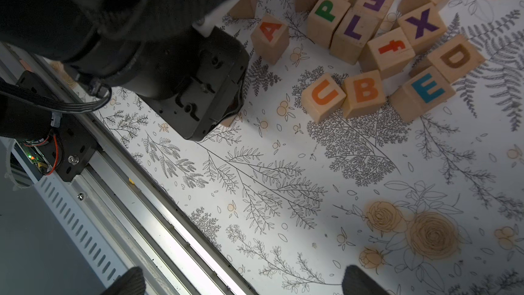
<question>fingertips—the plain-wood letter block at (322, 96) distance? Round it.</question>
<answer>~16 centimetres.</answer>
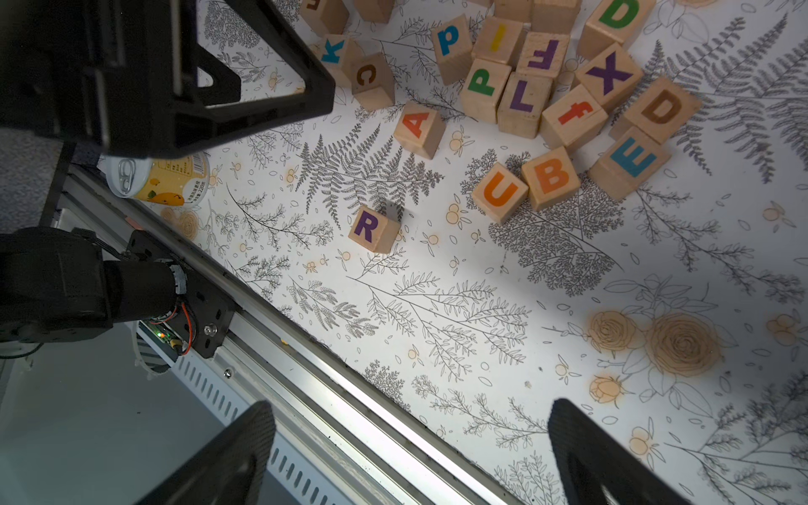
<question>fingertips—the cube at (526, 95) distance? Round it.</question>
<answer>~21 centimetres.</answer>
